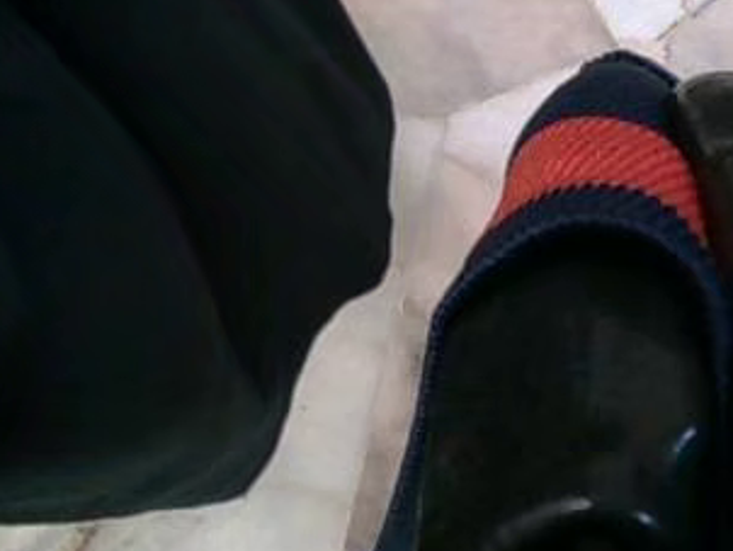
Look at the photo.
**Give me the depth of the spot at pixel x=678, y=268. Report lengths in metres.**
0.059

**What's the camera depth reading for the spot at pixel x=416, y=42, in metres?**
0.853

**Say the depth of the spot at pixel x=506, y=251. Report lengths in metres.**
0.062

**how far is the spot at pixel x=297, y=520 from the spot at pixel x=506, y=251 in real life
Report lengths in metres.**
0.723

